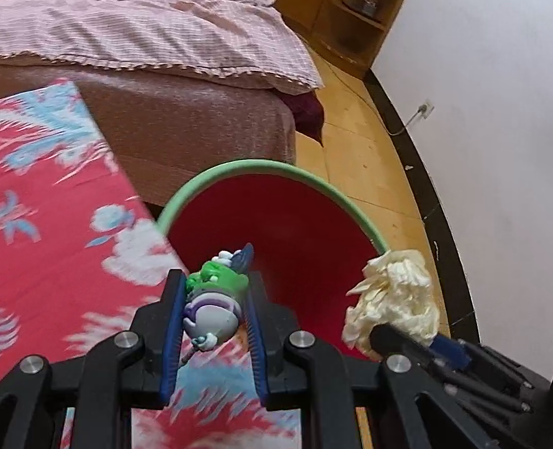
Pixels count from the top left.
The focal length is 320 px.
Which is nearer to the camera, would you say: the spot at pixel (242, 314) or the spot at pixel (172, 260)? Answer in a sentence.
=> I'd say the spot at pixel (242, 314).
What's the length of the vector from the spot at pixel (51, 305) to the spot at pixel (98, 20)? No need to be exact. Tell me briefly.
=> Around 24 inches, point to point.
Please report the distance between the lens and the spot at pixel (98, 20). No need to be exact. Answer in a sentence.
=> The spot at pixel (98, 20) sits about 19 inches away.
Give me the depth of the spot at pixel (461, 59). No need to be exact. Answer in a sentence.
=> That's 46 inches.
